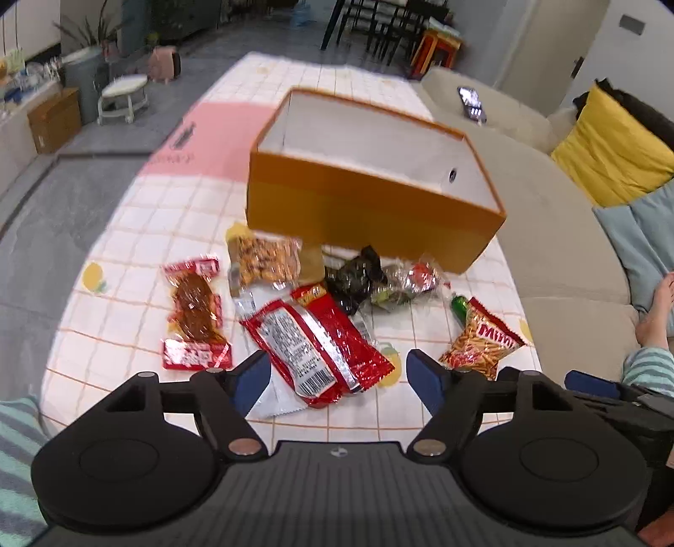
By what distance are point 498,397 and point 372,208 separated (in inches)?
10.76

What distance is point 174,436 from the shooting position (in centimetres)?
5.8

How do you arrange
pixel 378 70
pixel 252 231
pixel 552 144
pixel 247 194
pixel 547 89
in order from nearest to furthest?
pixel 247 194 < pixel 252 231 < pixel 552 144 < pixel 547 89 < pixel 378 70

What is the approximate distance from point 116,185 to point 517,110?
61.43 inches

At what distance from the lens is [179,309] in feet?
0.930

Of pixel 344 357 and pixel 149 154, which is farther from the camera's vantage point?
pixel 149 154

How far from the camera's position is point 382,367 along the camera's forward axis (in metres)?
0.271

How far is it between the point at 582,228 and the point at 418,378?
0.793 m

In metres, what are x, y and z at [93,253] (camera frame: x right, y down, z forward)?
(-0.302, -0.034, 0.300)

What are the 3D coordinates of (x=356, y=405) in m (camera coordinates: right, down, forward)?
(0.017, 0.117, 0.279)

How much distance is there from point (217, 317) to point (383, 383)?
6.97 inches

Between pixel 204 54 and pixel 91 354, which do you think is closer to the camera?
pixel 91 354

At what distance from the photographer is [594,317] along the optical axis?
1.488ft

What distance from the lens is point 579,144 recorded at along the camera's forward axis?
0.803 meters

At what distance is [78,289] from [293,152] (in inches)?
15.34

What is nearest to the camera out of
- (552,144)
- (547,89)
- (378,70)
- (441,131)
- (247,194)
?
(247,194)

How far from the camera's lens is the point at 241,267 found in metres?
0.323

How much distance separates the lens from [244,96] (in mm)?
610

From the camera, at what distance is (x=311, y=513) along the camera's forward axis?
0.139ft

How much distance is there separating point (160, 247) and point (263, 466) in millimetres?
346

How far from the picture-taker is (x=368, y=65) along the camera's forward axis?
252.4cm

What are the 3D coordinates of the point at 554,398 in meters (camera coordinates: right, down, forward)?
(0.064, 0.035, 0.073)

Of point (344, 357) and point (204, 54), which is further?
point (204, 54)
